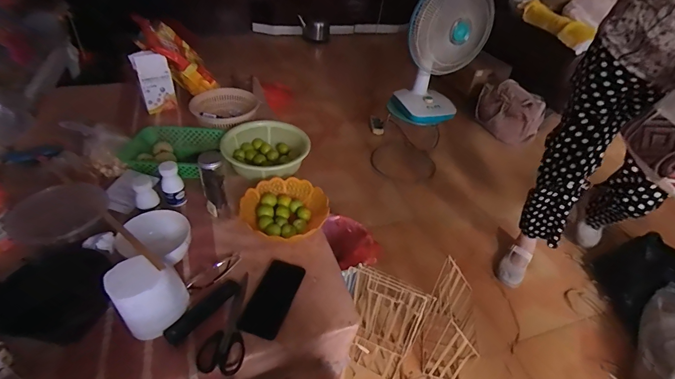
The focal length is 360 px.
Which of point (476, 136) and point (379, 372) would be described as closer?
point (379, 372)

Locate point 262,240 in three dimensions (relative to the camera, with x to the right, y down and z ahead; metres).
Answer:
(-0.159, 0.109, 0.758)

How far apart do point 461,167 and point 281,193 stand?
3.892 ft

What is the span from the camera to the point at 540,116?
6.379 ft

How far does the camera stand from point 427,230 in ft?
4.915

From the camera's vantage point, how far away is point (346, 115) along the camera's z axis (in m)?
2.013

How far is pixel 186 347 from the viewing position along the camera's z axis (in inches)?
23.97

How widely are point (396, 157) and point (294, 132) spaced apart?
0.898 m

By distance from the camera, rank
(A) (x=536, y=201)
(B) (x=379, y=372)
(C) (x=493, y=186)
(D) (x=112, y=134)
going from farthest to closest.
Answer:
(C) (x=493, y=186), (A) (x=536, y=201), (B) (x=379, y=372), (D) (x=112, y=134)

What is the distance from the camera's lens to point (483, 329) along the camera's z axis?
3.856ft

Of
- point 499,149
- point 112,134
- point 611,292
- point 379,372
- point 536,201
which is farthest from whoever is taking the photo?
point 499,149

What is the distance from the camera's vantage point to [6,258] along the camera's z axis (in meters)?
0.711

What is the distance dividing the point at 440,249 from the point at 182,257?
1.012m

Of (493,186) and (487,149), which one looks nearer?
(493,186)

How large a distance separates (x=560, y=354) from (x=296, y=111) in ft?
4.950

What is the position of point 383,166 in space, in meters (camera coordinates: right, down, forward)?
(0.235, -0.115, 1.807)

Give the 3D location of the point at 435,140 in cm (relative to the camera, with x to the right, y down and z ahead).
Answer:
(52.2, -26.0, 189.5)

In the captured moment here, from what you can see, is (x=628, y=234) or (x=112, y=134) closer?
(x=112, y=134)

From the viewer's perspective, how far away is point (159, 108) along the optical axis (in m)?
1.187

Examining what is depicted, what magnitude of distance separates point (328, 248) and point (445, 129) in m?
1.395

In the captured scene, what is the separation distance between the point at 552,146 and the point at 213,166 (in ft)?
3.146

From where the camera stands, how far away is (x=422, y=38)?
50.97 inches

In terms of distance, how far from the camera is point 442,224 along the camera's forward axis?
1529 mm
